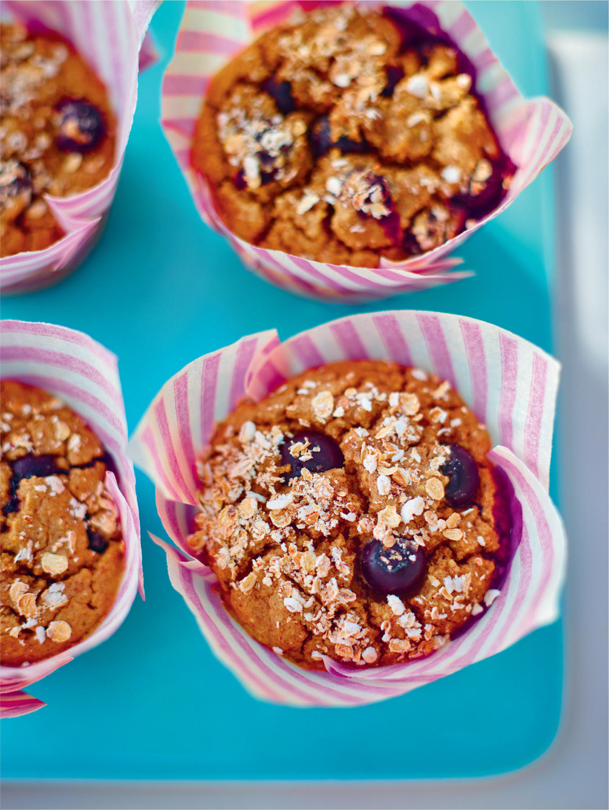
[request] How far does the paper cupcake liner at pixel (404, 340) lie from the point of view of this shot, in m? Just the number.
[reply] 0.205
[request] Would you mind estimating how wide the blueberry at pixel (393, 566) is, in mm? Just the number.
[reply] 13
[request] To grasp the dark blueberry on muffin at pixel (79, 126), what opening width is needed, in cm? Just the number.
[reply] 1.2
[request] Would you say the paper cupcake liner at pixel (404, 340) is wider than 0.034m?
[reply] Yep
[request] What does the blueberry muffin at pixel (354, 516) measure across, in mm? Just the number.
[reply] 63
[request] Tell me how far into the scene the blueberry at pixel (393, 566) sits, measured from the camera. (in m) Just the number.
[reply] 0.185
